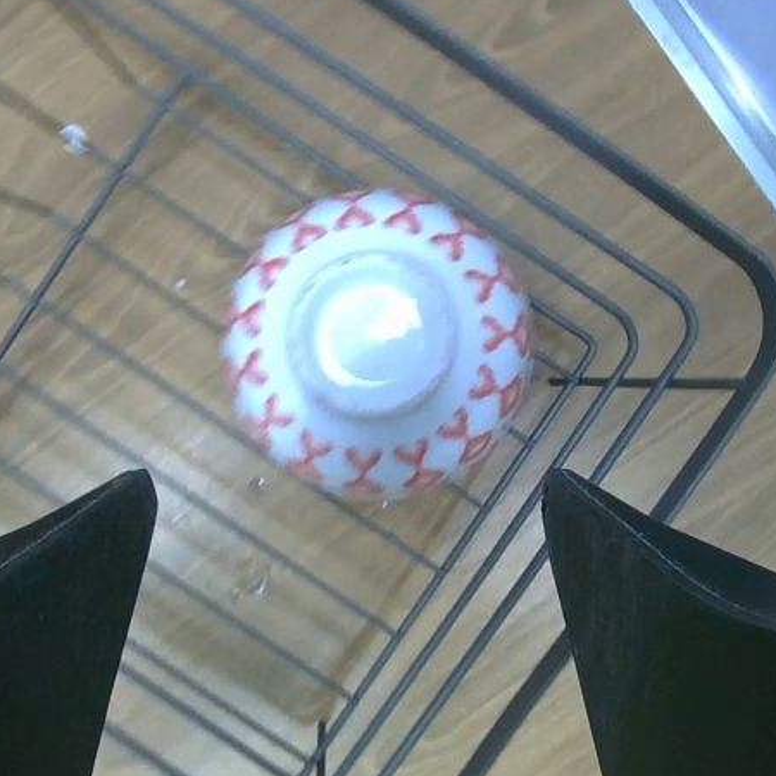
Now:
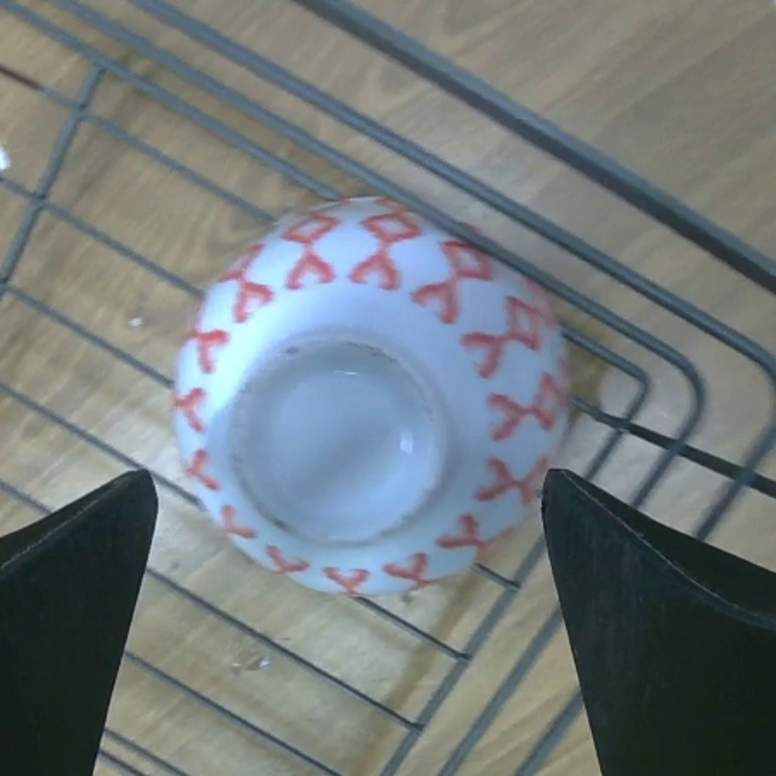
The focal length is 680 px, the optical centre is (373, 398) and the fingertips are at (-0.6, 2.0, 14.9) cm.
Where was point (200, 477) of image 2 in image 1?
[251, 375]
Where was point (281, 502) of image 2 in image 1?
[324, 379]
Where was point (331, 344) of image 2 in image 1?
[374, 260]
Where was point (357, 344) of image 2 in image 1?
[393, 262]
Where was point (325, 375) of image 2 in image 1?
[366, 285]
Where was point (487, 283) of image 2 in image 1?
[483, 241]
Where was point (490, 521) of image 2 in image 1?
[478, 420]
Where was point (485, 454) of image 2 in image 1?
[477, 361]
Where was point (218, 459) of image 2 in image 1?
[272, 352]
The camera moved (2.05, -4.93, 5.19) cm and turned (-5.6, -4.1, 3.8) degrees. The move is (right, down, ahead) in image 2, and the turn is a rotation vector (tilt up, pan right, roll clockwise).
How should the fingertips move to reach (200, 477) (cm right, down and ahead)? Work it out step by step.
Same point in image 1: (251, 375)
Lens distortion: small
Corrected for the turn = (251, 375) rotated by (5.6, 4.1, -3.8) degrees = (297, 315)
Shift in y = 315 - 477 = -162 px
Pixels from centre = 315 - 398 = -83 px
Depth = (focal length * move down - pixels from centre * move ahead) / shift = (680 * (-4.93) - (-83) * 5.19) / (-162) = (-3352.4 - (-430.77)) / (-162) = -2921.63 / (-162) = 18.0 cm
Right of the camera = (x - centre x) * depth / focal length = (200 - 373) * 18.0 / 680 = -4.6 cm
Down from the camera = (y - centre y) * depth / focal length = (477 - 398) * 18.0 / 680 = 2.1 cm
Offset = (right, down, depth) - fingertips = (-4.6, 2.1, 18.0) - (-0.6, 2.0, 14.9) = (-4.0, 0.1, 3.1) cm
Would the fingertips close on that exact spot? no
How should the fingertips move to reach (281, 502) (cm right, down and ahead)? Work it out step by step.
Same point in image 1: (324, 379)
Lens distortion: small
Corrected for the turn = (324, 379) rotated by (5.6, 4.1, -3.8) degrees = (369, 314)
Shift in y = 314 - 502 = -188 px
Pixels from centre = 314 - 398 = -84 px
Depth = (focal length * move down - pixels from centre * move ahead) / shift = (680 * (-4.93) - (-84) * 5.19) / (-188) = (-3352.4 - (-435.96)) / (-188) = -2916.44 / (-188) = 15.5 cm
Right of the camera = (x - centre x) * depth / focal length = (281 - 373) * 15.5 / 680 = -2.1 cm
Down from the camera = (y - centre y) * depth / focal length = (502 - 398) * 15.5 / 680 = 2.4 cm
Offset = (right, down, depth) - fingertips = (-2.1, 2.4, 15.5) - (-0.6, 2.0, 14.9) = (-1.5, 0.4, 0.6) cm
Would the fingertips close on that exact spot? yes
